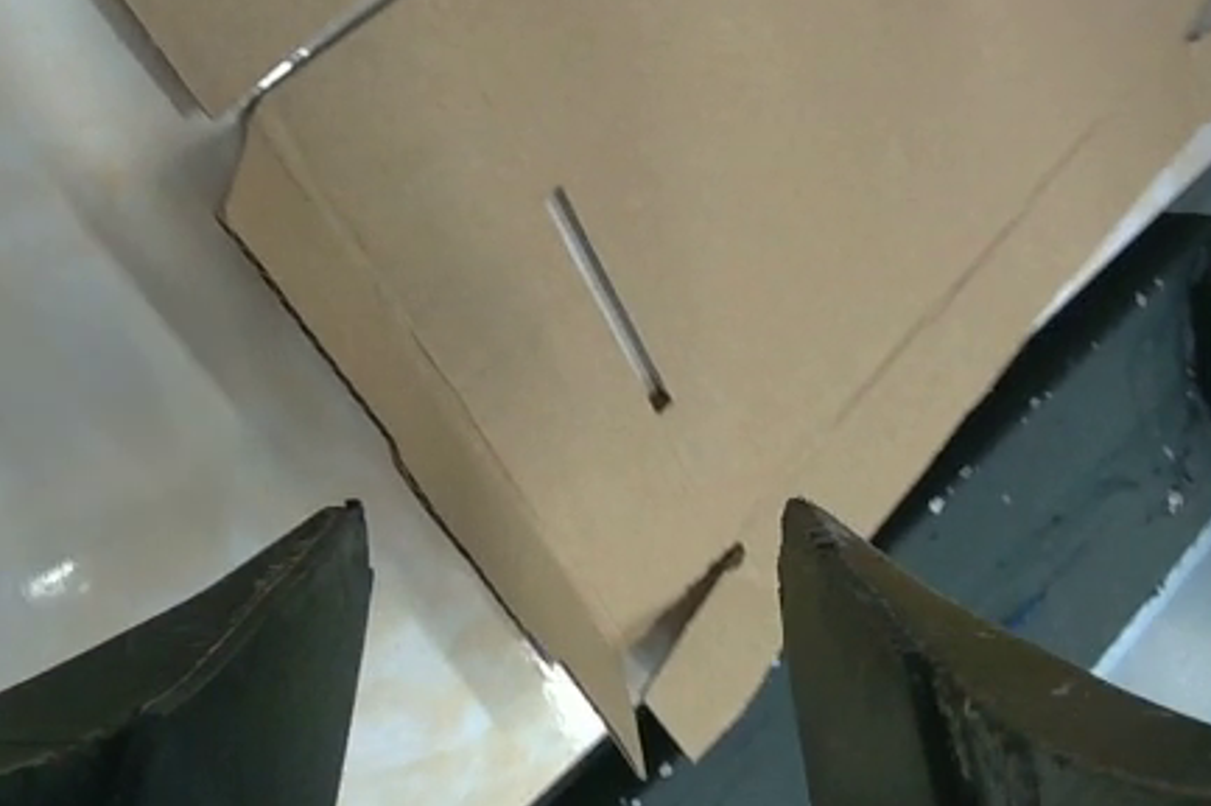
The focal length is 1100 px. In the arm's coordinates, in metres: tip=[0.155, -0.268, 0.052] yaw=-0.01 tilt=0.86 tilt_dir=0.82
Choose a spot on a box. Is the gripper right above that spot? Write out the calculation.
Box: pixel (801, 48)
Spot straight below the gripper: (420, 458)
Gap right in the picture ≈ 0.086 m
Gap up in the picture ≈ 0.065 m
Picture right, in the arm's axes = (cos(yaw), sin(yaw)) = (cos(-0.01), sin(-0.01)) = (1.000, -0.010)
Picture up, in the arm's axes = (-sin(yaw), cos(yaw)) = (0.010, 1.000)
Move = gap right × picture right + gap up × picture up = 0.086 × (1.000, -0.010) + 0.065 × (0.010, 1.000) = (0.087, 0.064) m
New position = tip + move = (0.155, -0.268) + (0.087, 0.064) = (0.242, -0.204) m
Distance to move = √(0.087² + 0.064²) = 0.108 m
Lined up (within 0.02 m)? 0.108 ≥ 0.02, so no
